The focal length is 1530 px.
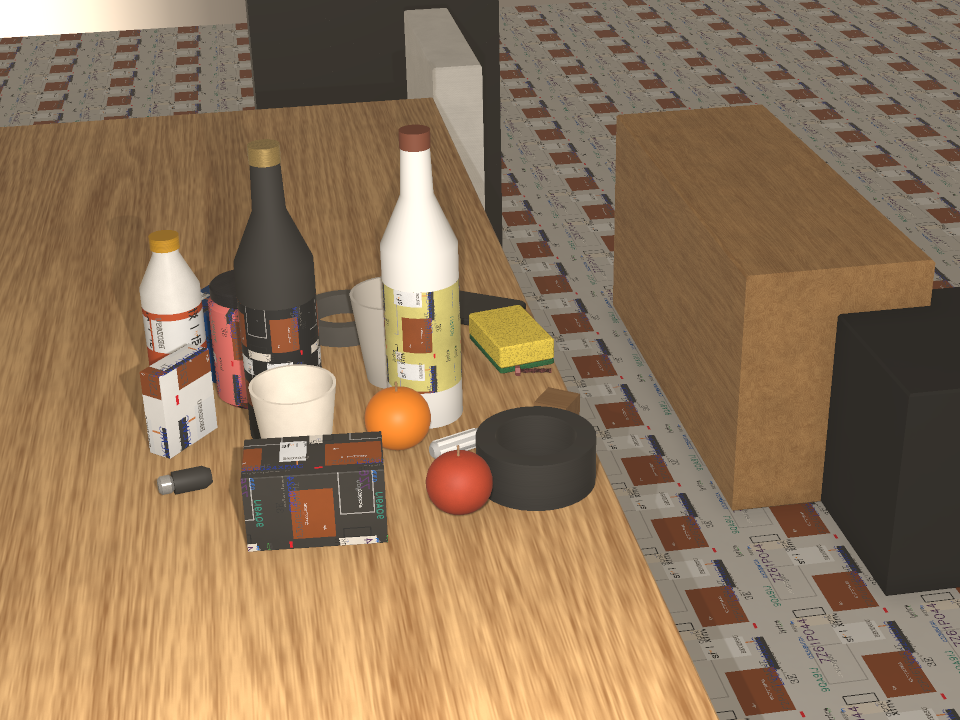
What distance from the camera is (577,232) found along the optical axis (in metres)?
3.906

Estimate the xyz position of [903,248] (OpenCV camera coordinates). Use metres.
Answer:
(0.720, -0.189, 2.607)

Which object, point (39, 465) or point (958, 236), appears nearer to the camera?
point (39, 465)

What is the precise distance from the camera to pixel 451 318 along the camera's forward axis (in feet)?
4.933

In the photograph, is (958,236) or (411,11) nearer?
(411,11)

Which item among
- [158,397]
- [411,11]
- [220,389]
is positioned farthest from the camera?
[411,11]

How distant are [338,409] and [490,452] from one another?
240mm

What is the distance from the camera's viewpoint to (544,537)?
1363 mm

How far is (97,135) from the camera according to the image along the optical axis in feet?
7.878

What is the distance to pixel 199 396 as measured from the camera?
1517 mm

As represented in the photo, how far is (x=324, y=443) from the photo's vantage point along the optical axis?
1.369 meters

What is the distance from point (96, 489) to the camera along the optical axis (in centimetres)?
145.2

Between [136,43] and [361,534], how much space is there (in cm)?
462.8

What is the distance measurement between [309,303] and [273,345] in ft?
0.173

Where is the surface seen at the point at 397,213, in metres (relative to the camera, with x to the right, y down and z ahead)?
(-0.079, -0.140, 1.466)

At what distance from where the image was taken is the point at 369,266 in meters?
1.915

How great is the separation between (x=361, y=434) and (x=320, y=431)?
2.47 inches

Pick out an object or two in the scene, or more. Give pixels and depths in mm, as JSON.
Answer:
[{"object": "plug", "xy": [185, 480], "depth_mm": 1431}]
